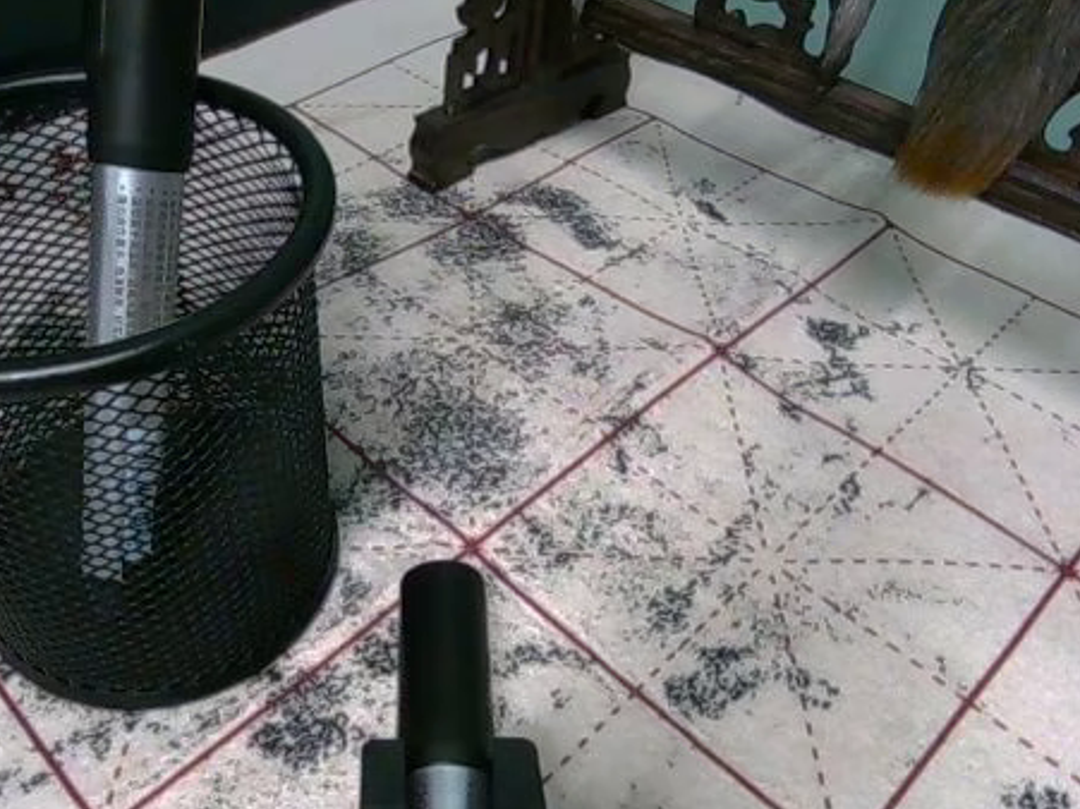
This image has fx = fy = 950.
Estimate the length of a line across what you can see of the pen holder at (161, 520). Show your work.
Physical span ≈ 12.2 cm
Edge pixels: (46, 77), (51, 690)
Span in the image = √((51 - 46)² + (690 - 77)²) = 613 px
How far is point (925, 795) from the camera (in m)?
0.186
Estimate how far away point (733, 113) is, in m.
0.367
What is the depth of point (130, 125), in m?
0.163
